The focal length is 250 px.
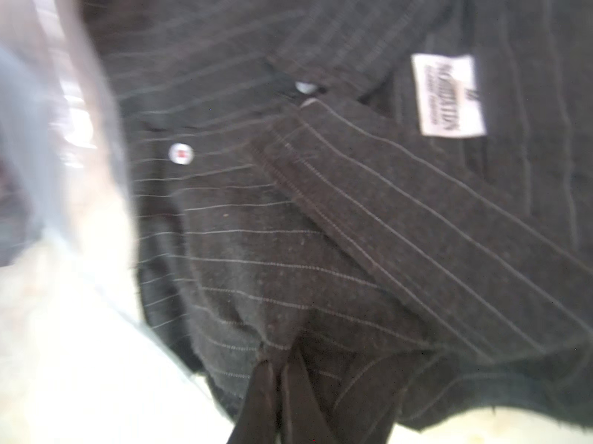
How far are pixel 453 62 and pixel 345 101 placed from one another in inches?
1.63

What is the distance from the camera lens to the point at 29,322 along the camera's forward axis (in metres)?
0.208

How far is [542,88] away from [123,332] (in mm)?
266

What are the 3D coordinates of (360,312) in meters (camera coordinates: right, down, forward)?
(0.026, 0.034, 0.105)

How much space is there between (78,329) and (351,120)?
10.07 inches

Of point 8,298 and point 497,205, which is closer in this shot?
point 497,205

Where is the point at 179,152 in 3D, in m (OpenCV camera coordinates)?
(-0.065, -0.036, 0.133)

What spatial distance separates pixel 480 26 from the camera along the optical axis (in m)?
0.101

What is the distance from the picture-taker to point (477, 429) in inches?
4.97

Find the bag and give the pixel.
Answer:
(13, 134)

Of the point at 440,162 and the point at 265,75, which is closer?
the point at 440,162

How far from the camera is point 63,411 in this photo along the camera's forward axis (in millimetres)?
199

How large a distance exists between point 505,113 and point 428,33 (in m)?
0.041

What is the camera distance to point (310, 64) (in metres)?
0.114

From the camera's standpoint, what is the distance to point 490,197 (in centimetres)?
9.3

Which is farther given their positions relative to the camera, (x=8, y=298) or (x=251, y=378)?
(x=8, y=298)

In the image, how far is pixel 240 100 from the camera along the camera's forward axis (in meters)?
0.125

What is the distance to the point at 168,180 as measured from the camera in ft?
0.454
